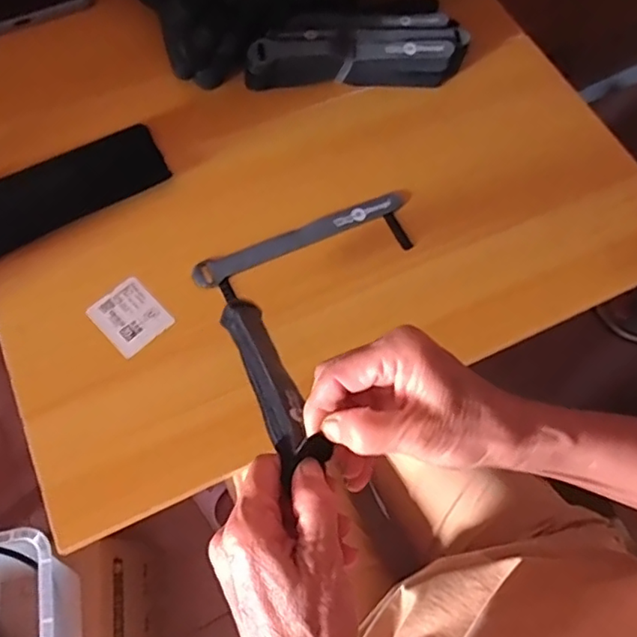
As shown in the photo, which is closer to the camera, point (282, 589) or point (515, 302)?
point (282, 589)

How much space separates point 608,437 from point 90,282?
1.329 ft

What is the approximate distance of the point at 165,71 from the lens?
0.582 metres

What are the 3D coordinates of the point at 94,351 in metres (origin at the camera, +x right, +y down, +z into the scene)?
(-0.181, 0.027, 0.466)

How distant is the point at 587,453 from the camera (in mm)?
298

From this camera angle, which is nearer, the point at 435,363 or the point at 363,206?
the point at 435,363

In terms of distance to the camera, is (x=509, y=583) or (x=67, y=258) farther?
(x=67, y=258)

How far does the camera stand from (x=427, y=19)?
22.88 inches

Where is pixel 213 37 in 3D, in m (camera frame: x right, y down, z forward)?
(-0.096, -0.258, 0.528)

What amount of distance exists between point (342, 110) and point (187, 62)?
0.159 m

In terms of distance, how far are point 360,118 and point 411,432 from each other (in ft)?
1.292

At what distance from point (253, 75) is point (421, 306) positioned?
0.932 ft

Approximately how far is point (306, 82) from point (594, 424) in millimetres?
432

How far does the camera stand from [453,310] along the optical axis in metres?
0.504

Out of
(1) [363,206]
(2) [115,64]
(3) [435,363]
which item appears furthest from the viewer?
(2) [115,64]

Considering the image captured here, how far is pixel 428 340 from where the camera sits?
0.293 m

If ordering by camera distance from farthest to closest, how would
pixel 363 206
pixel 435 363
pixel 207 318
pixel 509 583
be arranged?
pixel 363 206
pixel 207 318
pixel 509 583
pixel 435 363

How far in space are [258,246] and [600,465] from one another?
1.054 feet

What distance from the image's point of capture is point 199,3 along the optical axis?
1.671 feet

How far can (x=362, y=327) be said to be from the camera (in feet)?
1.658

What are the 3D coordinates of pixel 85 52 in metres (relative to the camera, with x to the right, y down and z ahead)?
(-0.240, -0.275, 0.592)

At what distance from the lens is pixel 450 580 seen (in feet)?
1.342

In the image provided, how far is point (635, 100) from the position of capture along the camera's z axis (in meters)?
0.987
